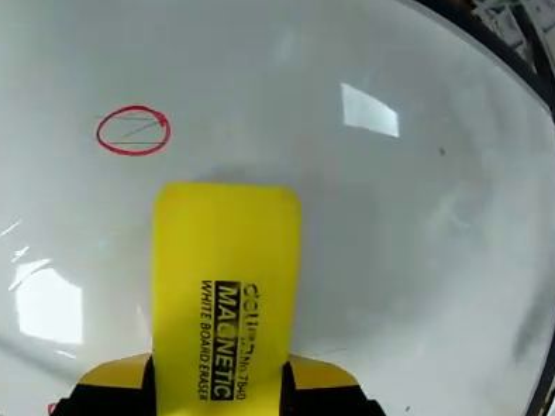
Q1. Out of the red circle at column 135, row 133 and the eraser at column 227, row 309, which is closer in? Use a full sentence.
A1. Between the red circle at column 135, row 133 and the eraser at column 227, row 309, the one more in the foreground is the eraser.

Q2. Out of point column 410, row 313 and point column 288, row 246, which is closer in? Use a full sentence.
A2. Between point column 410, row 313 and point column 288, row 246, the one more in the foreground is point column 288, row 246.

Q3. Out of point column 430, row 127 and point column 309, row 171, which is closer in? Use a full sentence.
A3. Between point column 430, row 127 and point column 309, row 171, the one more in the foreground is point column 309, row 171.

Q4. Out of point column 186, row 315 and point column 272, row 52, which is closer in? Use a full sentence.
A4. Between point column 186, row 315 and point column 272, row 52, the one more in the foreground is point column 186, row 315.

Q5. Need depth of point column 159, row 137 from the camera. (in m) Round it. Use a full sentence.
A5. The image puts point column 159, row 137 at a depth of 0.13 m.

Q6. Please determine how far apart the red circle at column 135, row 133 and the eraser at column 227, row 309 are. (in m) Round it. Use a full sentence.
A6. Measured in 3D, the distance from the red circle at column 135, row 133 to the eraser at column 227, row 309 is 0.09 m.

Q7. What is the Euclidean distance between point column 288, row 246 and point column 309, row 171 (m)? Round it. Use a full sentence.
A7. Taking depth into account, point column 288, row 246 and point column 309, row 171 are 0.06 m apart.

Q8. How much distance lies between point column 272, row 52 and point column 159, row 137, point to point (m)? Round it. Use a full sentence.
A8. In the real scene, point column 272, row 52 and point column 159, row 137 are separated by 0.08 m, point to point.

